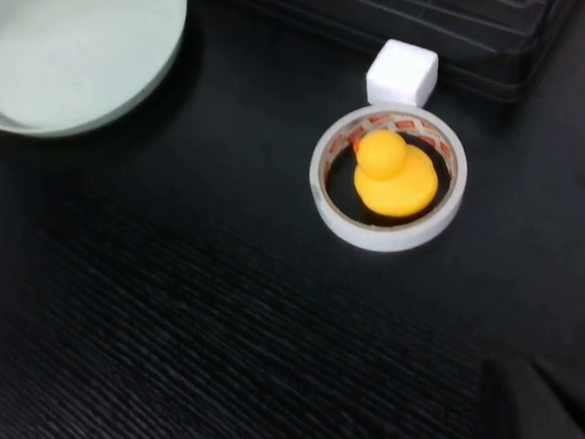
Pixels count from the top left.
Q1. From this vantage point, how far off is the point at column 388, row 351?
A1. About 350mm

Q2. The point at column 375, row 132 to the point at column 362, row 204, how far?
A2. About 49mm

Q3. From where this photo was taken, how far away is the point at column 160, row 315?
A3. About 378mm

